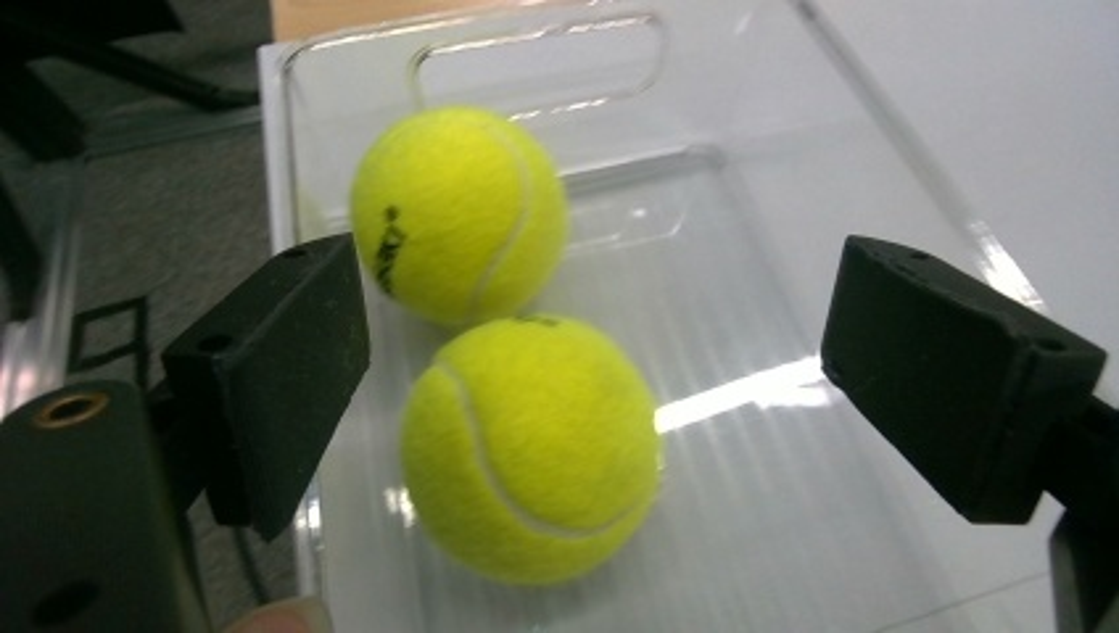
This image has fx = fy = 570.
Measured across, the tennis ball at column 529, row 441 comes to 6 centimetres.
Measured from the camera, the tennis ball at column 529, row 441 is 13 centimetres away.
